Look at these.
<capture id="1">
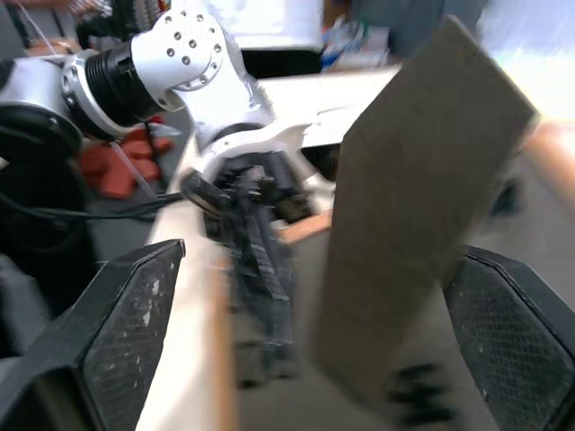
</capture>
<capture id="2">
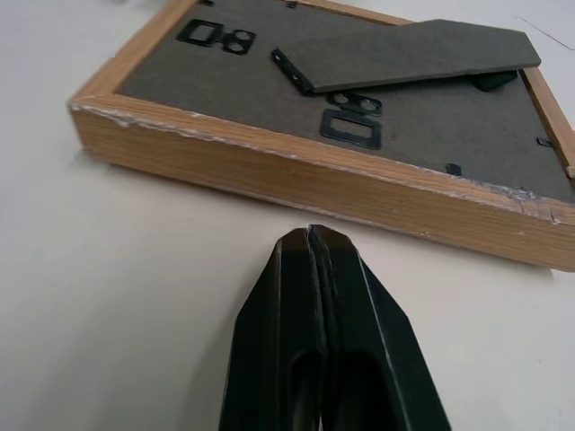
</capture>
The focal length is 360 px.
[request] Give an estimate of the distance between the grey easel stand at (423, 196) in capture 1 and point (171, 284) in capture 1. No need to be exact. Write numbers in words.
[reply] seven centimetres
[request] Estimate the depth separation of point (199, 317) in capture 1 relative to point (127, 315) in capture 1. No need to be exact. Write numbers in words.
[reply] seventeen centimetres
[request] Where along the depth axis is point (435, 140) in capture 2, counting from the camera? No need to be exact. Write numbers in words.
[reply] twelve centimetres
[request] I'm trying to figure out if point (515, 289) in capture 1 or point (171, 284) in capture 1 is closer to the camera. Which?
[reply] point (515, 289) in capture 1
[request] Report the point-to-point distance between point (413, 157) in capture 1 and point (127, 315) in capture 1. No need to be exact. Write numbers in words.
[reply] seven centimetres
